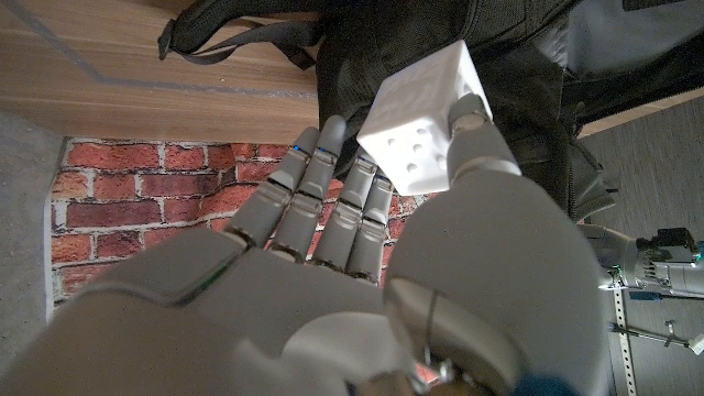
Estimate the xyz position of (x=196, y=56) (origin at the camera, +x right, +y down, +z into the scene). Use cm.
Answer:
(-17.3, -15.0, 26.5)

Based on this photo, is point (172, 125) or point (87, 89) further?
point (172, 125)

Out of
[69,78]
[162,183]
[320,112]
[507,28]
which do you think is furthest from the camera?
[162,183]

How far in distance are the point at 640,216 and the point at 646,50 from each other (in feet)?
6.06

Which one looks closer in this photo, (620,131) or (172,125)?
(172,125)

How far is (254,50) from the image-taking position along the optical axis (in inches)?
13.99

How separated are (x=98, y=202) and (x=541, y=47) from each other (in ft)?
2.85

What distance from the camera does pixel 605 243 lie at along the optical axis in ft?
1.15

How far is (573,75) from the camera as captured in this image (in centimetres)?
32.7

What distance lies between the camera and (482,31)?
0.18 m

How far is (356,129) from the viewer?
276mm

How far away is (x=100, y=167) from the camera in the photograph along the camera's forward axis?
593 millimetres

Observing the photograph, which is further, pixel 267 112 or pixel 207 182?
pixel 207 182

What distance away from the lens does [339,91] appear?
25.9cm

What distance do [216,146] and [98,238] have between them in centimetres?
33.4

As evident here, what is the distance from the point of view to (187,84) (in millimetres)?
416

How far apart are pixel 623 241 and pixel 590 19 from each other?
27.1 centimetres

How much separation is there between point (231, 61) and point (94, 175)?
1.670ft

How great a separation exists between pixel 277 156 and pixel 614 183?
2.09 metres

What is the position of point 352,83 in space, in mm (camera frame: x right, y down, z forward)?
(-3, -116, 248)

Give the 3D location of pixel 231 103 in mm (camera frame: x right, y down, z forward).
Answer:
(-245, -187, 482)

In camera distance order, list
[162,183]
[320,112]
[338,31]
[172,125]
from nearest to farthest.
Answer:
[338,31], [320,112], [172,125], [162,183]

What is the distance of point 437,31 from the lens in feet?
0.62
